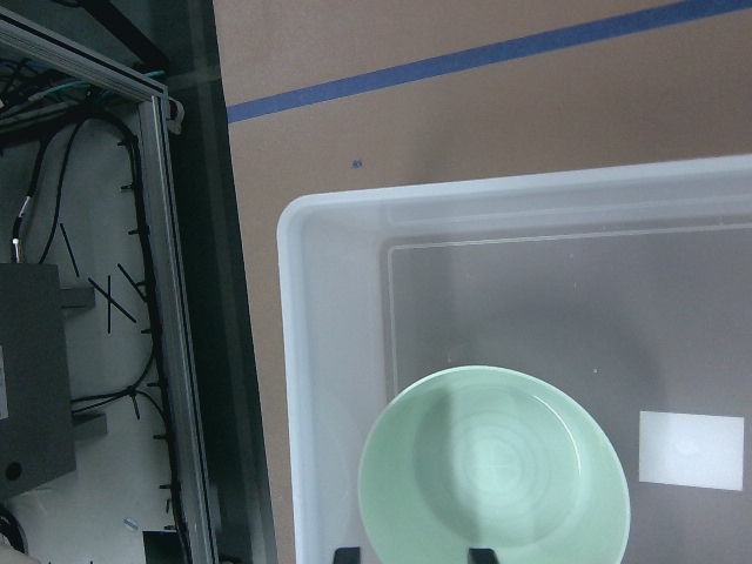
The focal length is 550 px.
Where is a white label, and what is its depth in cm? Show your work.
Position in the image: (695, 450)
Edge pixels: (689, 486), (693, 414)
Span in pixels = sqrt((693 - 689)**2 + (486 - 414)**2) = 72 px
Physical span ~ 3.6 cm
Depth = focal length * physical span / span in pixels = 550 * 3.6 / 72 = 27.5 cm
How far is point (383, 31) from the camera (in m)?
0.302
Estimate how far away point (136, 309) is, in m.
1.229
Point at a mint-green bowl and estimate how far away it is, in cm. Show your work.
Position in the image: (494, 469)
Edge pixels: (360, 465), (620, 465)
Span in pixels = 620 - 360 = 260 px
Physical span ~ 12.5 cm
Depth = focal length * physical span / span in pixels = 550 * 12.5 / 260 = 26.4 cm
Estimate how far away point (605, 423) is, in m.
0.274
